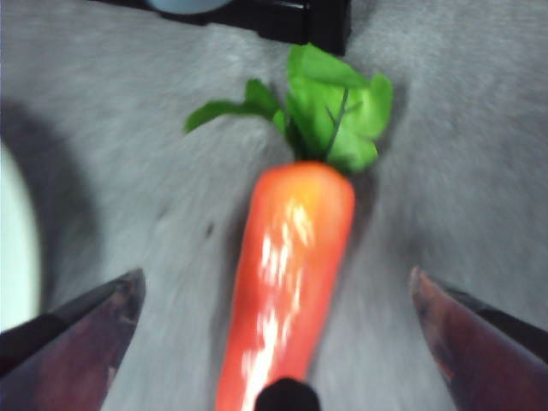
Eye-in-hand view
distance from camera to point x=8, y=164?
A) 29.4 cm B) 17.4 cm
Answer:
B)
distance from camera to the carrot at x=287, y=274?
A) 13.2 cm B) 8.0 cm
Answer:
A)
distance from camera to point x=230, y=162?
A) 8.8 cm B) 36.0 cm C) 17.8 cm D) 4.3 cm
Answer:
C)
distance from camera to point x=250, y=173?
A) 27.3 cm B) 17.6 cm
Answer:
B)
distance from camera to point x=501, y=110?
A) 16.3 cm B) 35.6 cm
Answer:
A)
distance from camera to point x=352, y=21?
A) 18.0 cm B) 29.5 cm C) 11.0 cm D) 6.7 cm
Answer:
A)
